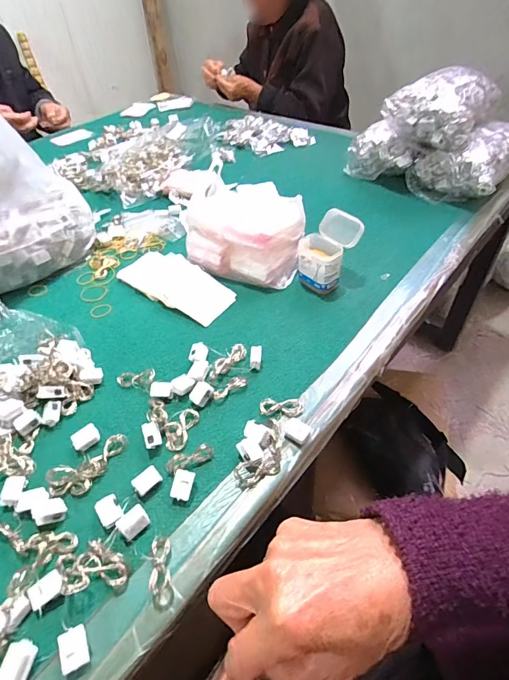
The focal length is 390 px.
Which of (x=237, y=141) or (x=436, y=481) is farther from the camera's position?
(x=237, y=141)

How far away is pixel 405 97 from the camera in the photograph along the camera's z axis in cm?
73.5

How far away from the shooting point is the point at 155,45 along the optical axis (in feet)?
7.394

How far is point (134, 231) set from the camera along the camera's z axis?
2.504 feet

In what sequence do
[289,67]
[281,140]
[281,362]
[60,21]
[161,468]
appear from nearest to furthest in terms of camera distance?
[161,468] → [281,362] → [281,140] → [289,67] → [60,21]

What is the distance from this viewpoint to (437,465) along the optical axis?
2.545ft

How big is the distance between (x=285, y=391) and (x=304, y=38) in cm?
120.7

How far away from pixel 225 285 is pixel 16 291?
35.7cm

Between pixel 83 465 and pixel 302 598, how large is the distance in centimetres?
29.7

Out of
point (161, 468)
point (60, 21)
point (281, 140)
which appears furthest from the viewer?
point (60, 21)

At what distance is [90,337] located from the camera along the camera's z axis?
1.871 ft

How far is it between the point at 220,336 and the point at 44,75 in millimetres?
2180

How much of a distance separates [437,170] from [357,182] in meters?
0.168

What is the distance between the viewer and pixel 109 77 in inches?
85.96

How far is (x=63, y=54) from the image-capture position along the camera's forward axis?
199.6 centimetres

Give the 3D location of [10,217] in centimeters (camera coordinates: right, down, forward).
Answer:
(-39.9, -19.9, 63.6)

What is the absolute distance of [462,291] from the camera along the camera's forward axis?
1.120m

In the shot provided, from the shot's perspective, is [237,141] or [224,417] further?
[237,141]

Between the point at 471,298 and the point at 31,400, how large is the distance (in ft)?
3.679

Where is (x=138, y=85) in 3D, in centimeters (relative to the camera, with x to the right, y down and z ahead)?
(-68.6, -149.5, 229.9)

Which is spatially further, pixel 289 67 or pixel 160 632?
pixel 289 67

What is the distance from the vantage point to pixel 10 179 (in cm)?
62.4

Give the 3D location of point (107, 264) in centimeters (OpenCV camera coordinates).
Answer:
(-26.0, -13.4, 69.0)
